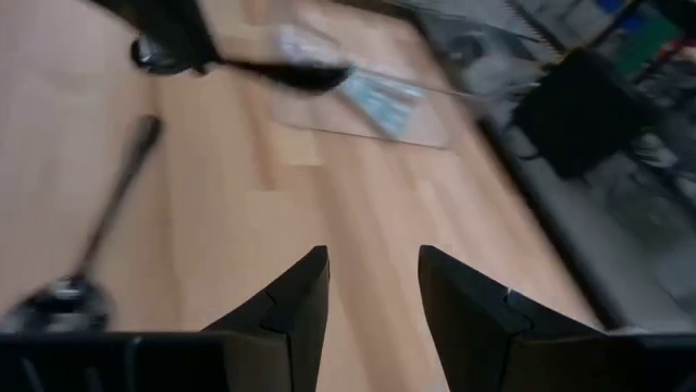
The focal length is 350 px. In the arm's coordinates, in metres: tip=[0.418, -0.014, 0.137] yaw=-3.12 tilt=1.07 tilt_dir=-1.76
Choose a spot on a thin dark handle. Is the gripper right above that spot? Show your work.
Thin dark handle: pixel (150, 124)
Spot straight below the gripper: (271, 367)
Error right in the image ≈ -0.124 m
Error up in the image ≈ 0.168 m
Image right, in the arm's axes = (cos(yaw), sin(yaw)) = (cos(-3.12), sin(-3.12)) = (-1.000, -0.022)
Image up, in the arm's axes = (-sin(yaw), cos(yaw)) = (0.022, -1.000)
Move = error right × image right + error up × image up = -0.124 × (-1.000, -0.022) + 0.168 × (0.022, -1.000) = (0.128, -0.165) m
Goal = tip + move = (0.418, -0.014) + (0.128, -0.165) = (0.546, -0.179) m
Length of the move = √(0.128² + (-0.165)²) = 0.209 m
Lined up (within 0.02 m)? 0.209 ≥ 0.02, so no
